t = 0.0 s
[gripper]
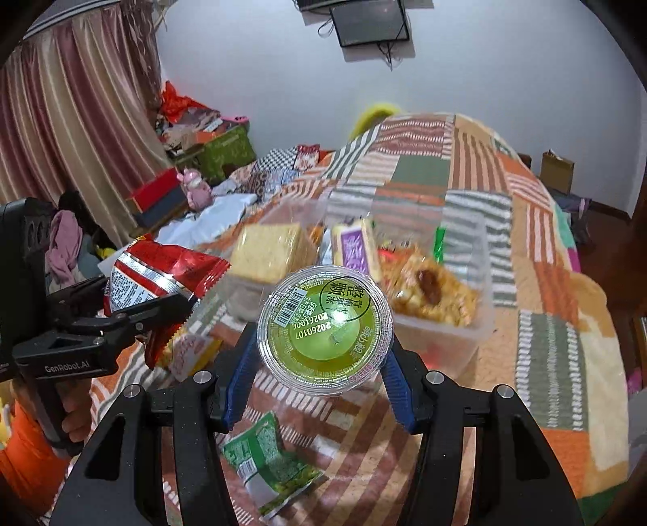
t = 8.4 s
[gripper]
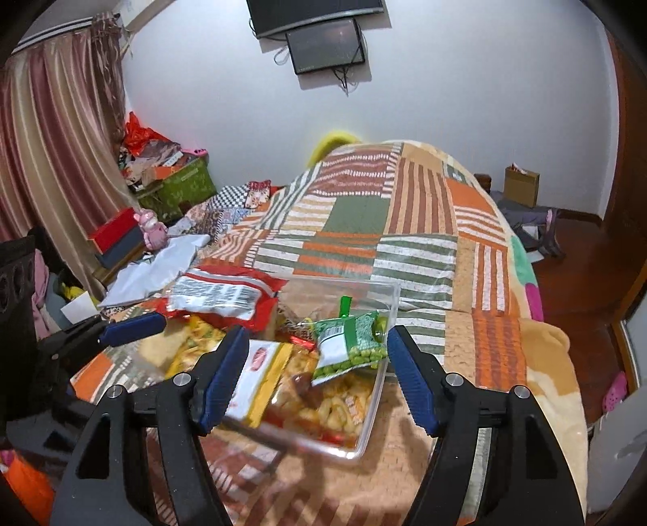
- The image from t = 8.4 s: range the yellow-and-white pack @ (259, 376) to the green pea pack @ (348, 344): 2.6 inches
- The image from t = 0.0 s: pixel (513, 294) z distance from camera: 8.2 inches
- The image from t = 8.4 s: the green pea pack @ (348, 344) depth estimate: 6.4 inches
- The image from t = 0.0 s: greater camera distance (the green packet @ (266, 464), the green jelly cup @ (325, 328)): The green packet
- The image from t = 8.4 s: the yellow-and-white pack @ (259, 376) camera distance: 6.2 inches
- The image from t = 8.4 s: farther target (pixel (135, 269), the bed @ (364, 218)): Pixel (135, 269)
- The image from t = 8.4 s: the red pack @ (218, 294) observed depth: 7.9 inches
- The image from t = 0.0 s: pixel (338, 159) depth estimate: 22.7 inches
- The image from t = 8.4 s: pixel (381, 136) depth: 50.3 inches
